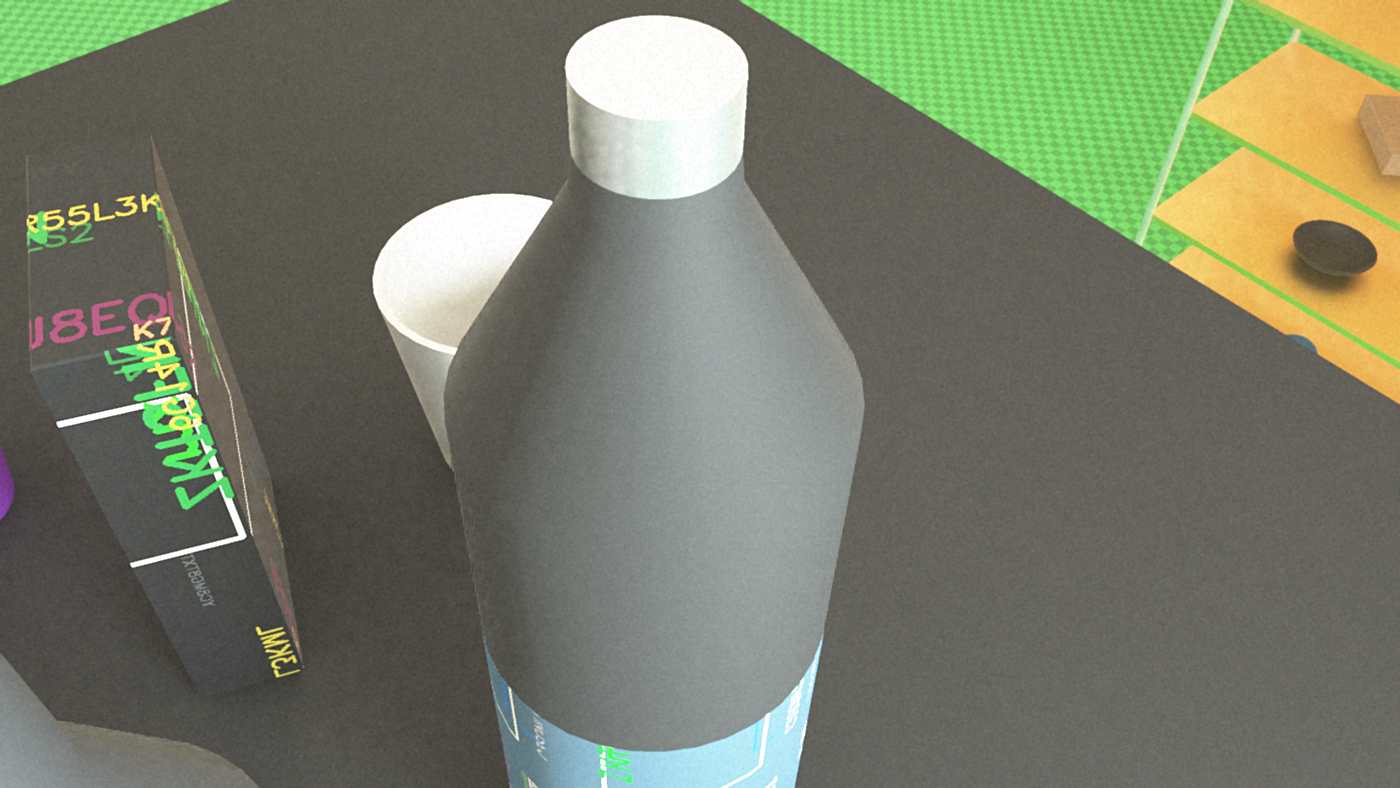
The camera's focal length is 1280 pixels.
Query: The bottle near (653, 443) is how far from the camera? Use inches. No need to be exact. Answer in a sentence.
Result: The estimated depth of the bottle near (653, 443) from the camera is 9 in.
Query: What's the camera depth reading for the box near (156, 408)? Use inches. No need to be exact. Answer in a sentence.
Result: In this image, the depth of the box near (156, 408) is roughly 14 in.
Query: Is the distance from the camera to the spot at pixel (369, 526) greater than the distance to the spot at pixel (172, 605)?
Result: Yes.
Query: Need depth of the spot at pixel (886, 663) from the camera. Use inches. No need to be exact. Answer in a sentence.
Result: Along the camera's viewing axis, the spot at pixel (886, 663) is 19 in out.
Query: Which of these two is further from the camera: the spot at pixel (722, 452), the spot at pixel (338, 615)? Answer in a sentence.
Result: Of the spot at pixel (722, 452) and the spot at pixel (338, 615), the more distant from the viewpoint is the spot at pixel (338, 615).
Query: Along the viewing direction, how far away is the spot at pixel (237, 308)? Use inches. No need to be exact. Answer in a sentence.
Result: The picture puts the spot at pixel (237, 308) at a depth of 24 in.
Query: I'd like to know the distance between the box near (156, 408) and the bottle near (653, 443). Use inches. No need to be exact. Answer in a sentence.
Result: The 3D distance between the box near (156, 408) and the bottle near (653, 443) comes to 8 in.
